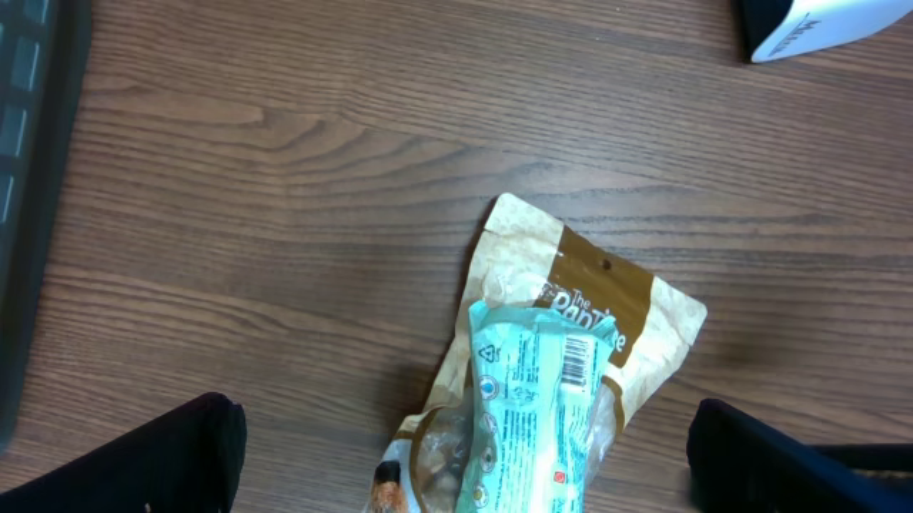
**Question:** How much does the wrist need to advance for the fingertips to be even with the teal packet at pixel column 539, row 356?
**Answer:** 12.5 centimeters

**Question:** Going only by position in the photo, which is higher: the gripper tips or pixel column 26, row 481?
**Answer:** The gripper tips

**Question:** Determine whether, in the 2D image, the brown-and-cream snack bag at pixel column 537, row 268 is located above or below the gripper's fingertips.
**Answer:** Above

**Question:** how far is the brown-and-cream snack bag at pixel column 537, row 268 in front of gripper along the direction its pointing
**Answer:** 16.2 centimeters

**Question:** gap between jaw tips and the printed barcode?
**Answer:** 16.3 centimeters

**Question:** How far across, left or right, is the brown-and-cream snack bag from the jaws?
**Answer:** Right: 4.5 centimeters

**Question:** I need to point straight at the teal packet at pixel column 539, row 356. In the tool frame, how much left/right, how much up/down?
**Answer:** Right: 4.3 centimeters, down: 8.2 centimeters

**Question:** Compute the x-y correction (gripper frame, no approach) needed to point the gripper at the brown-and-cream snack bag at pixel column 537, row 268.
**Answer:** Right: 4.5 centimeters, down: 4.9 centimeters

